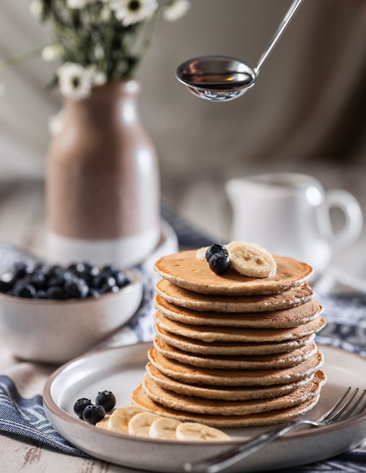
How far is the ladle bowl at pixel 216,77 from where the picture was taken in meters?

0.701

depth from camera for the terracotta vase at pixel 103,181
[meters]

1.001

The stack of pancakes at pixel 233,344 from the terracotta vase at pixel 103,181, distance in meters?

0.364

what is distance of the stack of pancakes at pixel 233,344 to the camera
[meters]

0.672

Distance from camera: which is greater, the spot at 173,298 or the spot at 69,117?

spot at 69,117

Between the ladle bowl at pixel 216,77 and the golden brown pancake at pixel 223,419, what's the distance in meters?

0.214

